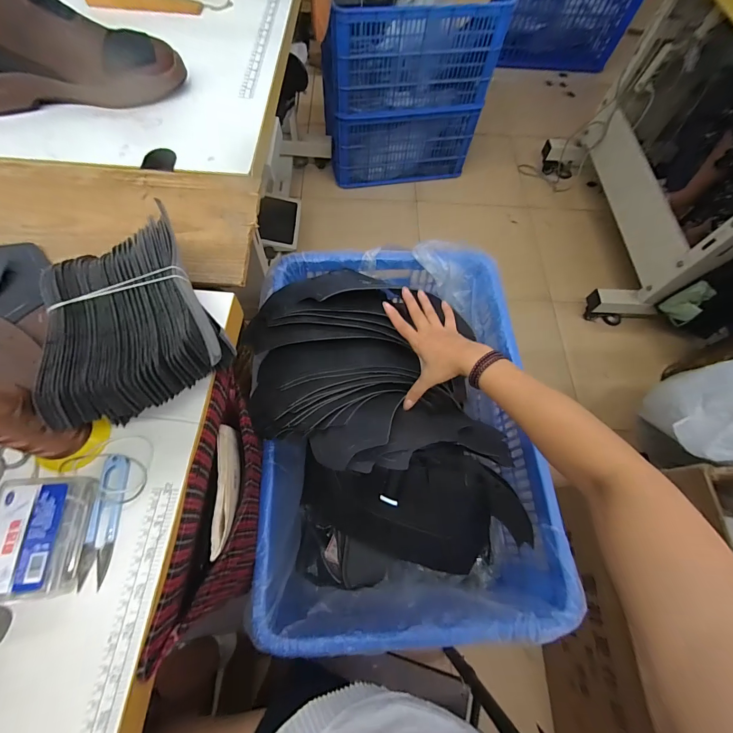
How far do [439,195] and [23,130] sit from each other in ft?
4.794

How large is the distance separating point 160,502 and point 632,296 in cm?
146.4

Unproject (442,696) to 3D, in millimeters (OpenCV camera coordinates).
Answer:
(142, 617, 662)

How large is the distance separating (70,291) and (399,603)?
51.1 centimetres

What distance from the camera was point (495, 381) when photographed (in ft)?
1.354

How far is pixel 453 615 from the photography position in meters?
0.438

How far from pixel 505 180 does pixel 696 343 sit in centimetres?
95.9

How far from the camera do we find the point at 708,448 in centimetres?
52.2

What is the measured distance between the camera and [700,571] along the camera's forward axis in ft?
0.679

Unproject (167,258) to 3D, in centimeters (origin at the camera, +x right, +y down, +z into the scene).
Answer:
(-17.6, -9.6, 31.4)

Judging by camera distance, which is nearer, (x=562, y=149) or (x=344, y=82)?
(x=344, y=82)

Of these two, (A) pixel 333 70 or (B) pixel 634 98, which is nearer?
(A) pixel 333 70

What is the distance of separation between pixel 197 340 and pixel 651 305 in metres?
1.398

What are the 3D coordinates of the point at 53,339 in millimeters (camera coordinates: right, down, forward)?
(-247, -21, 280)

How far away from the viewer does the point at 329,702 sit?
393 mm

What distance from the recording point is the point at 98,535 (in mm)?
292

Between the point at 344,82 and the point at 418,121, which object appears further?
the point at 418,121

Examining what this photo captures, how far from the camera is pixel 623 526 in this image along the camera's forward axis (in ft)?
0.854

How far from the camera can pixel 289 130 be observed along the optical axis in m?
1.371

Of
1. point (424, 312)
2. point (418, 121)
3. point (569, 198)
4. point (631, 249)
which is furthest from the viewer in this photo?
point (569, 198)

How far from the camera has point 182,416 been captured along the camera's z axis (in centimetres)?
33.7

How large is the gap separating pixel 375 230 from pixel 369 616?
1.397m

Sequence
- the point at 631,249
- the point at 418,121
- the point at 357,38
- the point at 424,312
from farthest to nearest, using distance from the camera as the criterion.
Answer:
the point at 418,121 > the point at 631,249 > the point at 357,38 > the point at 424,312
